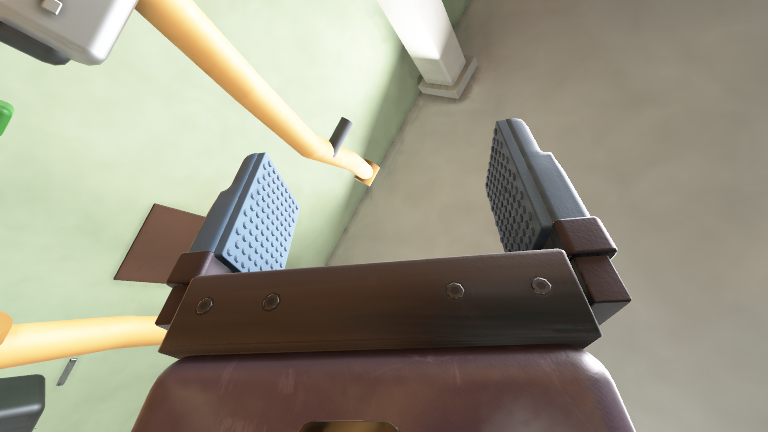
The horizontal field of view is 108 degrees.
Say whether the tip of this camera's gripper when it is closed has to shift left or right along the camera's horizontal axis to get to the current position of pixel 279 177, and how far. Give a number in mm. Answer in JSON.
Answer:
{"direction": "left", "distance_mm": 47}

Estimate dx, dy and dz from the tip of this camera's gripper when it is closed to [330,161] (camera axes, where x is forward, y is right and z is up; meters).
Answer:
(1.327, -0.276, 0.261)

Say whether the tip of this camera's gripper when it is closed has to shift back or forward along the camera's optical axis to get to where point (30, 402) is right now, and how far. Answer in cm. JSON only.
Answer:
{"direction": "forward", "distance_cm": 74.9}

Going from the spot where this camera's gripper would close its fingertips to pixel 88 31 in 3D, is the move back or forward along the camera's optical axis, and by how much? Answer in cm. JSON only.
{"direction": "forward", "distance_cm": 40.3}

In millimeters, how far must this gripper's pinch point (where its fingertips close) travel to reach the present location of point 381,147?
2433

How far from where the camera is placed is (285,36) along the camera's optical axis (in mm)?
1588

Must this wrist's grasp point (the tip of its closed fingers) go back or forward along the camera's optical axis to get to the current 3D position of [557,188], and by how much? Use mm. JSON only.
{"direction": "back", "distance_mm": 47}

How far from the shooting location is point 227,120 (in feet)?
5.08

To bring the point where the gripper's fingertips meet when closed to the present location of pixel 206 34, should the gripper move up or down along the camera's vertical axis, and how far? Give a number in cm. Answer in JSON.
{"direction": "up", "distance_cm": 45.1}

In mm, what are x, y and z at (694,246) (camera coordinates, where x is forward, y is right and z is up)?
(1358, 1496, -147)

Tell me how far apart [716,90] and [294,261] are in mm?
2797

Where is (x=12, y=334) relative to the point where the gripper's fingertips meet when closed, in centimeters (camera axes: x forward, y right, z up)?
(59.2, -95.1, -32.4)

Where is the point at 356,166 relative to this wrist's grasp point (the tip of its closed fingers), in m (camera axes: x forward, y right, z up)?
(1.592, -0.167, 0.282)

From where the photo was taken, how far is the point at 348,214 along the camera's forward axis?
2.53 meters

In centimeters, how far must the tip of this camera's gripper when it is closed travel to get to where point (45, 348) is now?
119.4

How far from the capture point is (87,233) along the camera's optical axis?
1.32 metres

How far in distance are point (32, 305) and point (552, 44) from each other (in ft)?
10.93

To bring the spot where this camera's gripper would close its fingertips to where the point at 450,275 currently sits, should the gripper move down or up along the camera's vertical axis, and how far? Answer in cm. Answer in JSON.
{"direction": "down", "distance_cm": 3.4}

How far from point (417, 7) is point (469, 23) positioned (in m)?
1.07

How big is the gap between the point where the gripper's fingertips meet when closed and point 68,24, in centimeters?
76.5
